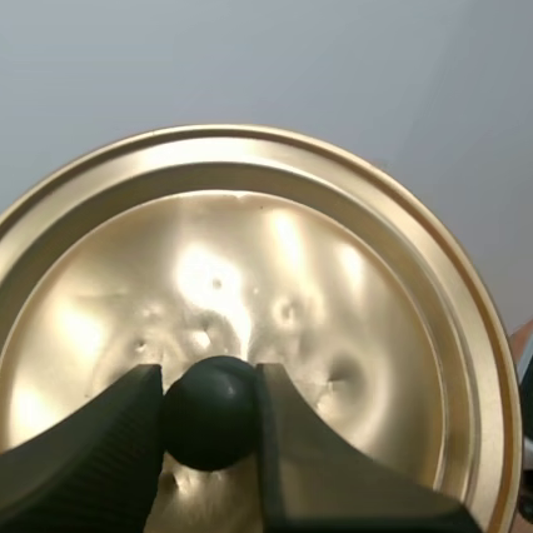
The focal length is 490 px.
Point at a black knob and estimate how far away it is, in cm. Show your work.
Location: (212, 414)
Edges: (210, 358), (210, 471)
Apparent span = 471 - 358 = 113 px
Physical span ≈ 2.7 cm
Distance = focal length * physical span / apparent span = 490 * 2.7 / 113 = 11.7 cm
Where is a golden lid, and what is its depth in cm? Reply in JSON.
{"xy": [229, 265], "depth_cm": 15.1}
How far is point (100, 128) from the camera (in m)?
0.346
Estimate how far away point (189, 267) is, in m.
0.151
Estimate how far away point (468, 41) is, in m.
0.448
